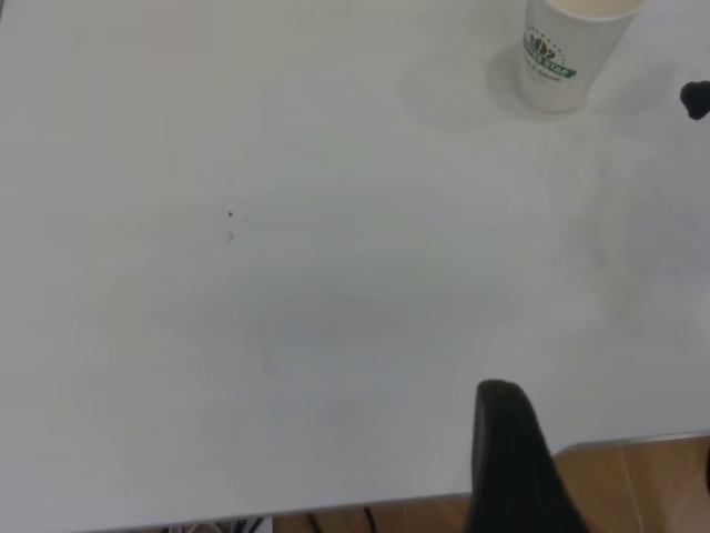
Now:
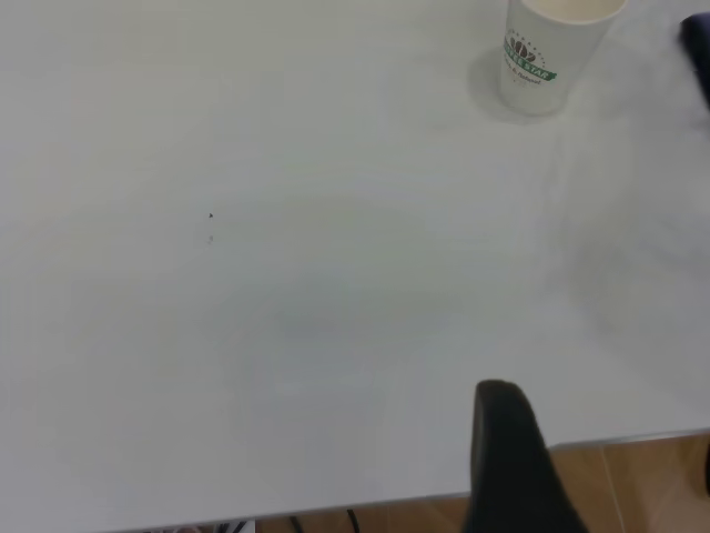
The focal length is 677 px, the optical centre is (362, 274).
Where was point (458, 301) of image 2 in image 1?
[474, 300]
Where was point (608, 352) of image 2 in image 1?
[626, 354]
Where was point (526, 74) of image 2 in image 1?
[545, 72]
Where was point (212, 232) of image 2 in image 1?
[228, 229]
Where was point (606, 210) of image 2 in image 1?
[625, 209]
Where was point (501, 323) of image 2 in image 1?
[518, 323]
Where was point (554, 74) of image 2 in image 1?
[573, 72]
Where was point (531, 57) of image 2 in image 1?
[551, 54]
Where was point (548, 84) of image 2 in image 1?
[568, 82]
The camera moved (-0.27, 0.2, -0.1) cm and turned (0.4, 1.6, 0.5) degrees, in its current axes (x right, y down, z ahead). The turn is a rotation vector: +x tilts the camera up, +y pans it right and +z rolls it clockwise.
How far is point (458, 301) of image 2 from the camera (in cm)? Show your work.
Match in image 1: (474, 300)
Lens distortion: small
With the camera's turn undone = (474, 300) rotated by (-0.4, -1.6, -0.5) degrees = (455, 304)
Parallax in x = 455 - 458 = -3 px, too small to triangulate
Depth by eye ≈ 52.1 cm
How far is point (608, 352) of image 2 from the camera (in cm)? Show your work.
Match in image 1: (626, 354)
Lens distortion: small
With the camera's turn undone = (626, 354) rotated by (-0.4, -1.6, -0.5) degrees = (605, 356)
Parallax in y = 356 - 352 = 4 px, too small to triangulate
Depth by eye ≈ 50.4 cm
